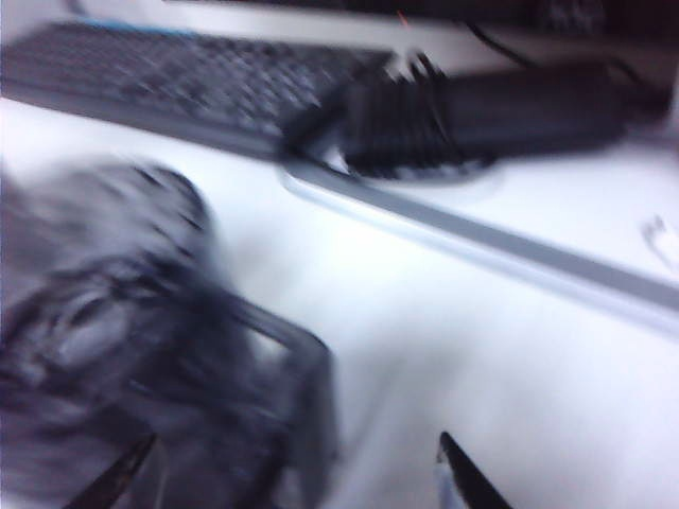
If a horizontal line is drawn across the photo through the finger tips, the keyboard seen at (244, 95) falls above it.
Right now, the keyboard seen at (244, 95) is 293 millimeters from the gripper tips.
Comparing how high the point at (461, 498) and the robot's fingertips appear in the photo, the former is lower.
